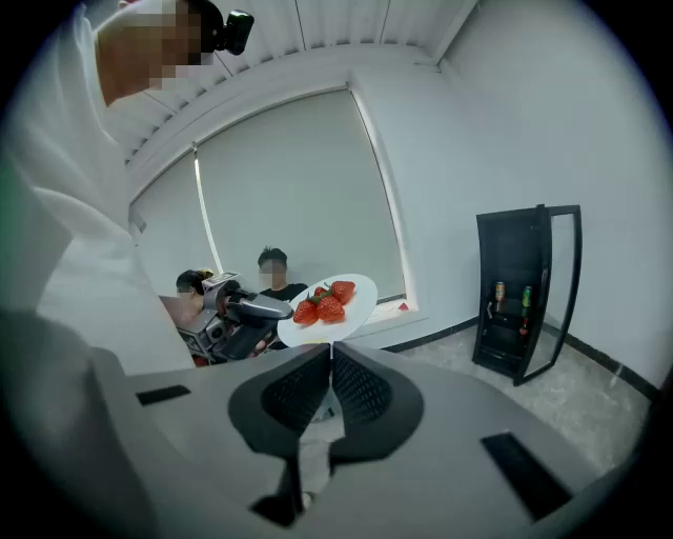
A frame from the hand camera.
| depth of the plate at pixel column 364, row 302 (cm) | 18.8 |
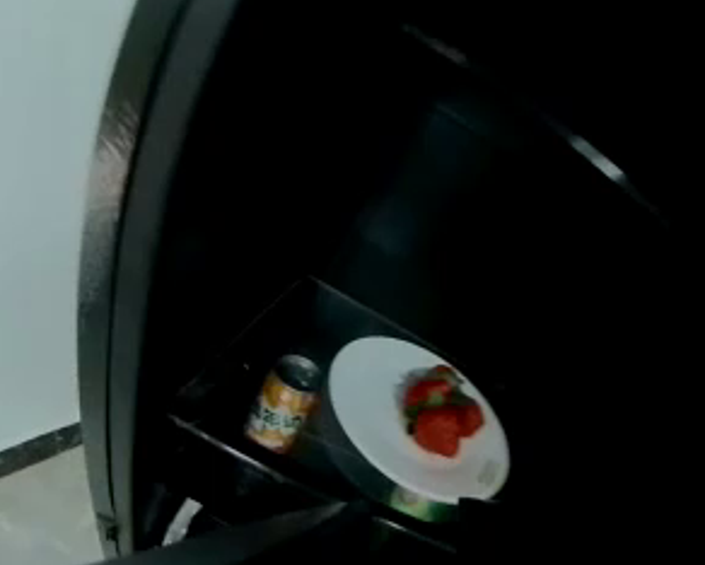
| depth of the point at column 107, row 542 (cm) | 22.4 |
